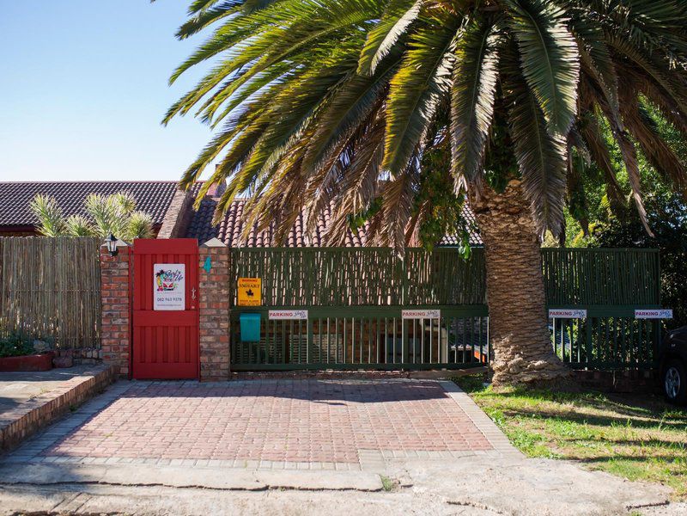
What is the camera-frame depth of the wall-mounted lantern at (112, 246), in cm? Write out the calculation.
Opposite edges: (111, 232), (112, 256)
Real size parallel to the image plane ~ 37.0 cm
Apparent size = sqrt((112 - 111)**2 + (256 - 232)**2) = 24 px
Focal length ~ 630 px
Distance from the camera = focal length * real size / apparent size = 630 * 37.0 / 24 = 971.2 cm
